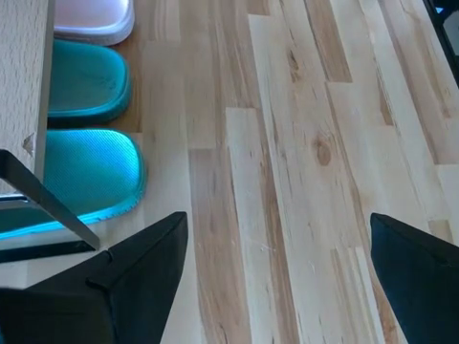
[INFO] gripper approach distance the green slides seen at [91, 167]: 6in
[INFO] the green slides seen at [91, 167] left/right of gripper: left
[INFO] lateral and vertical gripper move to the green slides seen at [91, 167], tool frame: left: 6in / down: 1in
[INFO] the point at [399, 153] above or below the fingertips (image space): above
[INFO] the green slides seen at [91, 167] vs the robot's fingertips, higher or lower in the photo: higher
